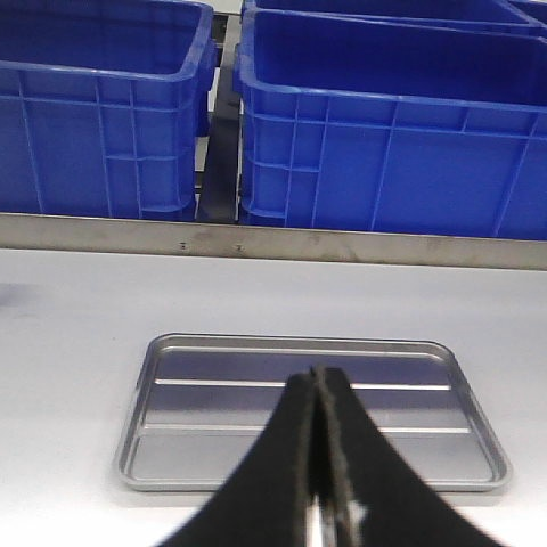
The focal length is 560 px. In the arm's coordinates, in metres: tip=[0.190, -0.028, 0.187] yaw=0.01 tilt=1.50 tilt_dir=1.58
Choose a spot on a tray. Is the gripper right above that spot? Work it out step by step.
Tray: pixel (207, 390)
Going straight down, the gripper lands: below the picture
Gap right in the picture ~ -0.066 m
Gap up in the picture ~ 0.227 m
Picture right, in the arm's axes = (cos(yaw), sin(yaw)) = (cos(0.01), sin(0.01)) = (1.000, 0.010)
Picture up, in the arm's axes = (-sin(yaw), cos(yaw)) = (-0.010, 1.000)
Move = gap right * picture right + gap up * picture up = -0.066 * (1.000, 0.010) + 0.227 * (-0.010, 1.000) = (-0.068, 0.226) m
New position = tip + move = (0.190, -0.028) + (-0.068, 0.226) = (0.122, 0.198) m
Distance to move = sqrt((-0.068)**2 + 0.226**2) = 0.236 m
Lined up (within 0.02 m)? 0.236 >= 0.02, so no
